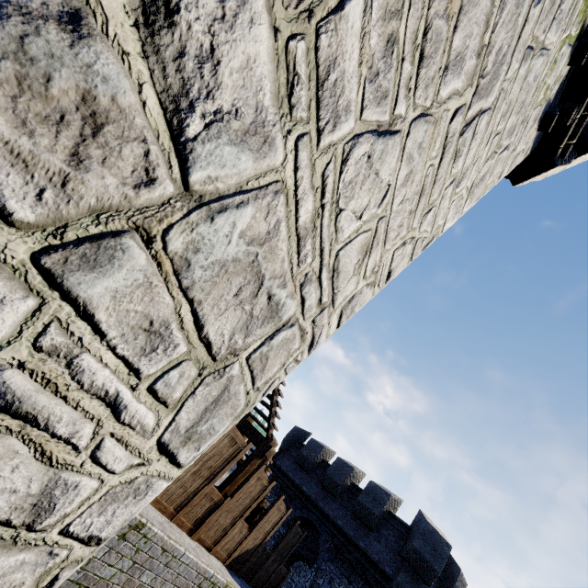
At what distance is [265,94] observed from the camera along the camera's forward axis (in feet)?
4.36

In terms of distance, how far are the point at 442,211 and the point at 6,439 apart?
14.7 ft

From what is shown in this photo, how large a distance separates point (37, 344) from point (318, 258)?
1720 millimetres

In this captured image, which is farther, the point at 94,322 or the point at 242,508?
the point at 242,508

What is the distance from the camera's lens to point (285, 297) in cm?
222

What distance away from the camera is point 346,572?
1346 cm

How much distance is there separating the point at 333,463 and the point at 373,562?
497 cm

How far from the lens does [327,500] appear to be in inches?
645

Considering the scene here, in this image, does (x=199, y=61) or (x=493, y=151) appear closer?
(x=199, y=61)

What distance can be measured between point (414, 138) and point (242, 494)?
28.4 ft

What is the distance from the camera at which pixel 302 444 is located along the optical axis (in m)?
20.5

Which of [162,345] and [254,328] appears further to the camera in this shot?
[254,328]

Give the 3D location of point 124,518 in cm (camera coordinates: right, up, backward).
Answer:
(-121, -160, -210)

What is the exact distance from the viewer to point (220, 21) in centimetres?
107

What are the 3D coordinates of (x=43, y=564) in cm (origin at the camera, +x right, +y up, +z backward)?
(-148, -160, -174)

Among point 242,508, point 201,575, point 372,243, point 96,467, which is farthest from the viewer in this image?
point 242,508

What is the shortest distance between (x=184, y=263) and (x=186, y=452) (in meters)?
1.62

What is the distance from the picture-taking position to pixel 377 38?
5.41 ft

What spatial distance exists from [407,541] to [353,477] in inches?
160

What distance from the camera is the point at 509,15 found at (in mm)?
2637

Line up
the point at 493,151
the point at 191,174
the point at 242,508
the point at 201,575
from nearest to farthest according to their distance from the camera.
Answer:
the point at 191,174 < the point at 493,151 < the point at 201,575 < the point at 242,508

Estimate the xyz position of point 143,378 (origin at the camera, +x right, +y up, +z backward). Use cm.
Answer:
(-82, -46, -161)

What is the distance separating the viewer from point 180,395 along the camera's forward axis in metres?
1.90
